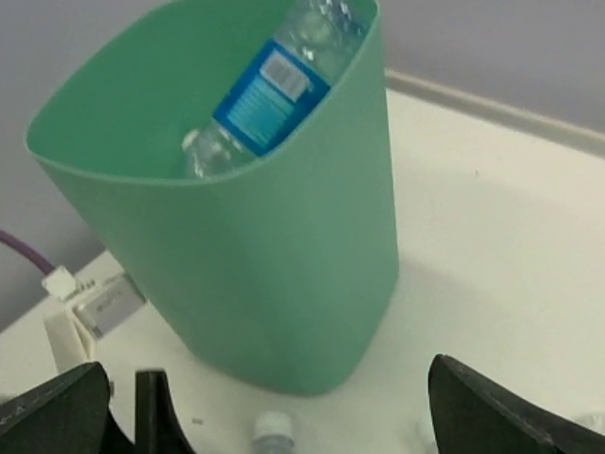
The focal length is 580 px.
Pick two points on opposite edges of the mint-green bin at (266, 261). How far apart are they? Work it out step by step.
Actual span ~ 21.6 cm
Edges: (74, 206), (390, 183)
Apparent span = sqrt((390 - 74)**2 + (206 - 183)**2) = 317 px
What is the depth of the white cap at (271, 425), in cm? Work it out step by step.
Actual span ~ 2.9 cm
Edges: (254, 425), (292, 425)
Apparent span = 292 - 254 = 38 px
Distance from the camera = focal length * actual span / apparent span = 580 * 2.9 / 38 = 44.3 cm
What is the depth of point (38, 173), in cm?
61.5
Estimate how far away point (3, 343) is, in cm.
63.6
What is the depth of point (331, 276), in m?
0.383
